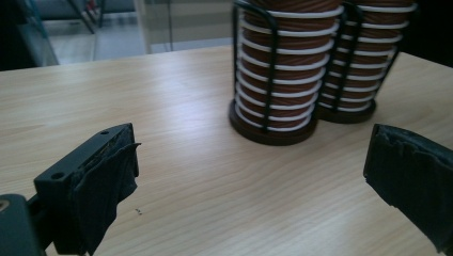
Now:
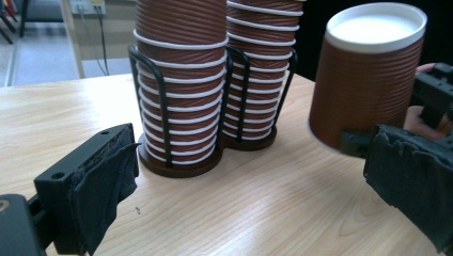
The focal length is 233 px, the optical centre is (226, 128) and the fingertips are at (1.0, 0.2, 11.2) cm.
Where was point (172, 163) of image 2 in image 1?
[267, 129]
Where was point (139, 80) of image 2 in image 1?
[240, 38]
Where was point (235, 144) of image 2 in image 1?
[330, 115]
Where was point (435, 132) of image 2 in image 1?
out of view
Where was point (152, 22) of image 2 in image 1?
out of view
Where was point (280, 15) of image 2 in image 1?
out of view
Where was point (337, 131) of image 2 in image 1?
out of view
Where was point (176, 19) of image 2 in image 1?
out of view
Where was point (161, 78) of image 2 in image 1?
[276, 29]
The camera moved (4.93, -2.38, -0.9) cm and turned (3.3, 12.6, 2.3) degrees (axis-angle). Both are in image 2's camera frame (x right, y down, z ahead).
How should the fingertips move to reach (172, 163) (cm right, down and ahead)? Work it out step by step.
Match in image 1: (267, 129)
Lens distortion: small
Without the rotation = (267, 129) rotated by (-3.3, -12.6, -2.3) degrees = (216, 142)
Parallax in x = 216 − 172 = 44 px
Pixels from centre = 216 − 226 = -10 px
Depth = (focal length × move right − pixels from centre × move ahead) / parallax = (233 × 4.93 − (-10) × (-0.9)) / 44 = (1148.69 − 9) / 44 = 1139.69 / 44 = 25.9 cm
Right of the camera = (x − centre x) × depth / focal length = (172 − 226) × 25.9 / 233 = -6.0 cm
Down from the camera = (y − centre y) × depth / focal length = (163 − 128) × 25.9 / 233 = 3.9 cm
From the fingertips = (right, down, depth) − fingertips = (-6.0, 3.9, 25.9) − (1.0, 0.2, 11.2) = (-7.0, 3.7, 14.7) cm
Between the fingers? no
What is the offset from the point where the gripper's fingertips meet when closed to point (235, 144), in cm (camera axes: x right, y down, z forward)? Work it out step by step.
Match in image 1: (330, 115)
Lens distortion: small
Without the rotation = (330, 115) rotated by (-3.3, -12.6, -2.3) degrees = (273, 126)
Parallax in x = 273 − 235 = 38 px
Pixels from centre = 273 − 226 = 47 px
Depth = (focal length × move right − pixels from centre × move ahead) / parallax = (233 × 4.93 − 47 × (-0.9)) / 38 = (1148.69 − (-42.3)) / 38 = 1190.99 / 38 = 31.3 cm
Right of the camera = (x − centre x) × depth / focal length = (235 − 226) × 31.3 / 233 = 1.2 cm
Down from the camera = (y − centre y) × depth / focal length = (144 − 128) × 31.3 / 233 = 2.1 cm
From the fingertips = (right, down, depth) − fingertips = (1.2, 2.1, 31.3) − (1.0, 0.2, 11.2) = (0.2, 1.9, 20.1) cm
Between the fingers? no
